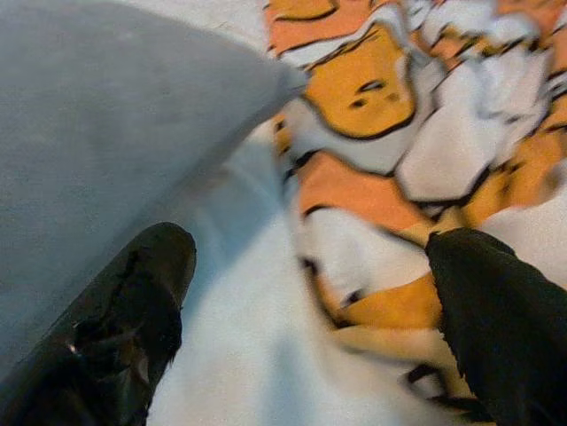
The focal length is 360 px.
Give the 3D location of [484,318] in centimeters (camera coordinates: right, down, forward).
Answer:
(4.3, 2.3, 7.7)

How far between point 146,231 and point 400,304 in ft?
0.397

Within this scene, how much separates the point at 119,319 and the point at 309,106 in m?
0.248

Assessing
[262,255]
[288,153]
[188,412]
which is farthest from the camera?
[288,153]

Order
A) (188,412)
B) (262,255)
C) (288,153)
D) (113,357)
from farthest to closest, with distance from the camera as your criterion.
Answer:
1. (288,153)
2. (262,255)
3. (188,412)
4. (113,357)

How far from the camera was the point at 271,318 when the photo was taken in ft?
0.654

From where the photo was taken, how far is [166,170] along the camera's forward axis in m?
0.157

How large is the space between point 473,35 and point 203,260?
1.030 feet

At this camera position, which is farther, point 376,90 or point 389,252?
point 376,90

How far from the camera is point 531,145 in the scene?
8.41 inches

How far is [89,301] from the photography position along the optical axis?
65mm

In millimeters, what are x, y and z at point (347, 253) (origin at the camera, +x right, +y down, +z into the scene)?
(37, 24, 206)

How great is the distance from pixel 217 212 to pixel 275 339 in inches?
3.98

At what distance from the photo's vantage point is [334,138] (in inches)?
10.50

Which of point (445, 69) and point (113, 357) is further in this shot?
point (445, 69)

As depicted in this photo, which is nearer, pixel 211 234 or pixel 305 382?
pixel 305 382

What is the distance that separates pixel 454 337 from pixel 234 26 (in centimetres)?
44.9

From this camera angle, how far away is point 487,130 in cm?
23.0

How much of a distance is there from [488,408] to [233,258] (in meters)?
0.171

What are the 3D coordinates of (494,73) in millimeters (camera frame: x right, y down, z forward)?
(166, -107, 279)

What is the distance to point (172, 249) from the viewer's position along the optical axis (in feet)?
0.290

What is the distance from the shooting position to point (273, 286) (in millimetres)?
211

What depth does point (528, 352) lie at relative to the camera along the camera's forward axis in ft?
0.210
